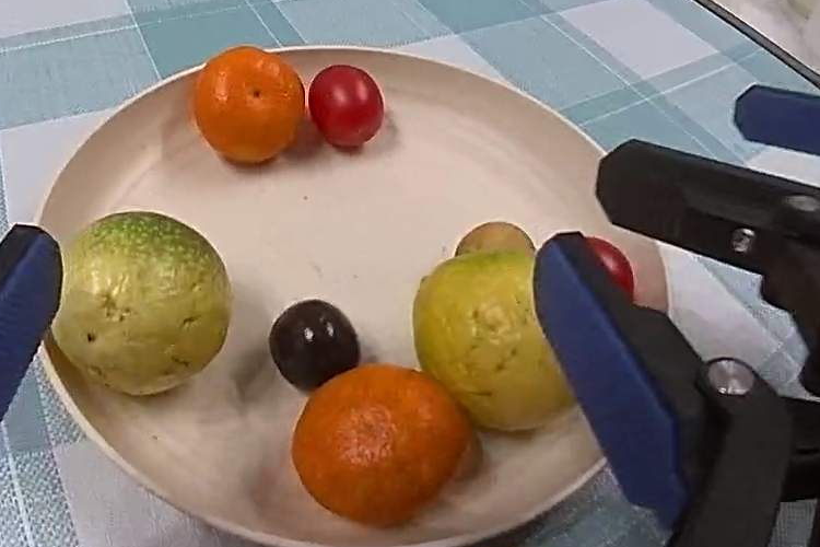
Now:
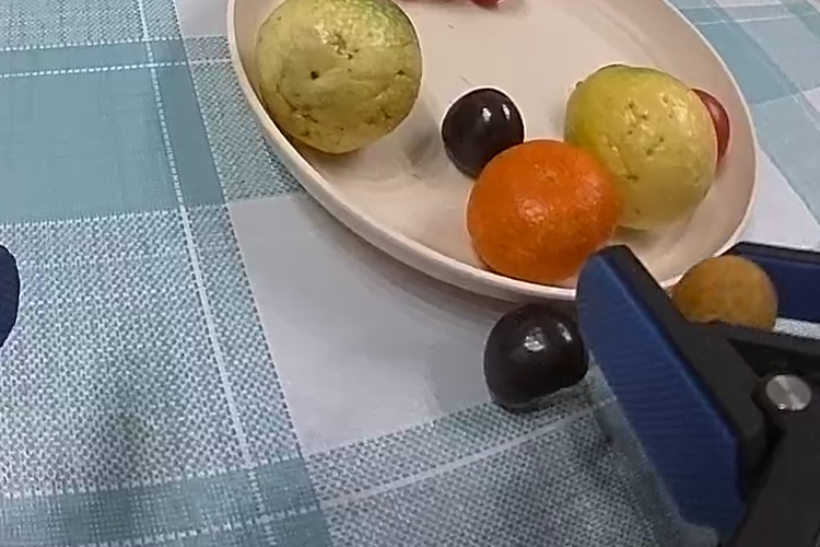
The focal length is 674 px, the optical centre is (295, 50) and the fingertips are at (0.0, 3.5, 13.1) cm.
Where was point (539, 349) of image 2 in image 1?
out of view
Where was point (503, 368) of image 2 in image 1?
out of view
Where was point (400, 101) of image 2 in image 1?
[196, 347]
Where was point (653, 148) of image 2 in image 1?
[504, 363]
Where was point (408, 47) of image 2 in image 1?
[199, 287]
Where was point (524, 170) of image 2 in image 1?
[339, 417]
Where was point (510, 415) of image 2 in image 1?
out of view
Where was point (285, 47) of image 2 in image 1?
[61, 308]
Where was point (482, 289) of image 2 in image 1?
out of view
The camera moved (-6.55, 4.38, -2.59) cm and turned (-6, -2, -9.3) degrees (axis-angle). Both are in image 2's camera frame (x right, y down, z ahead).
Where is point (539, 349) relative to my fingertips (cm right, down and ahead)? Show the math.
In image 1: out of view, so can't triangulate
Estimated depth ≈ 16.2 cm
Right of the camera ≈ 6.7 cm
Down from the camera ≈ 8.2 cm
From the fingertips = (right, down, depth) - fingertips = (6.7, 8.2, 16.2) - (0.0, 3.5, 13.1) = (6.7, 4.7, 3.1) cm
Would the fingertips close on that exact spot? no
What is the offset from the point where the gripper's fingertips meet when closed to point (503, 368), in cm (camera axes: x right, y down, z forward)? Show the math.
In image 1: out of view, so can't triangulate
Estimated depth ≈ 16.4 cm
Right of the camera ≈ 5.7 cm
Down from the camera ≈ 8.7 cm
From the fingertips = (right, down, depth) - fingertips = (5.7, 8.7, 16.4) - (0.0, 3.5, 13.1) = (5.7, 5.2, 3.3) cm
Would the fingertips close on that exact spot? no
